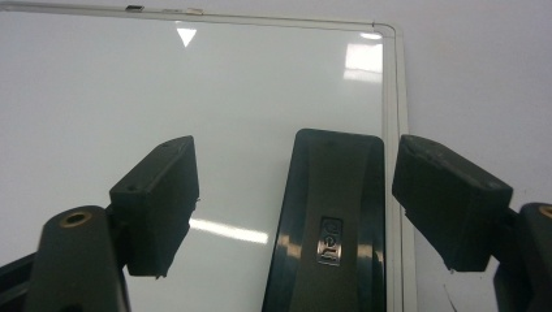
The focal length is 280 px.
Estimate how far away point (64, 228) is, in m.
0.064
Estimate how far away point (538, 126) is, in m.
0.202
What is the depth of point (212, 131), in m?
0.213
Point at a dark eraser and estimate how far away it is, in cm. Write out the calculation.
Position in the image: (330, 228)
Edge pixels: (280, 220), (384, 220)
Span in the image = 384 - 280 = 104 px
Actual span ~ 4.9 cm
Distance = focal length * actual span / span in the image = 280 * 4.9 / 104 = 13.2 cm
